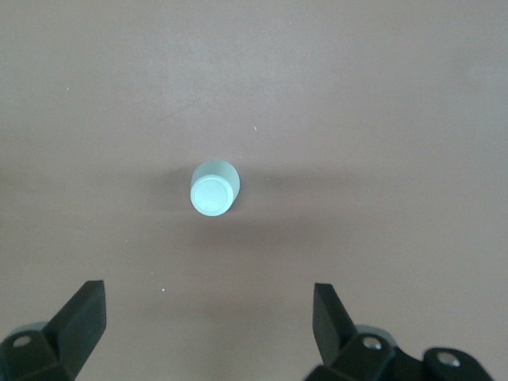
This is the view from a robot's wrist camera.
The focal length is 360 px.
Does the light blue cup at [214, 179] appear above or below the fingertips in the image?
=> above
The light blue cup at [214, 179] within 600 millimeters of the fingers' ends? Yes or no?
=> yes
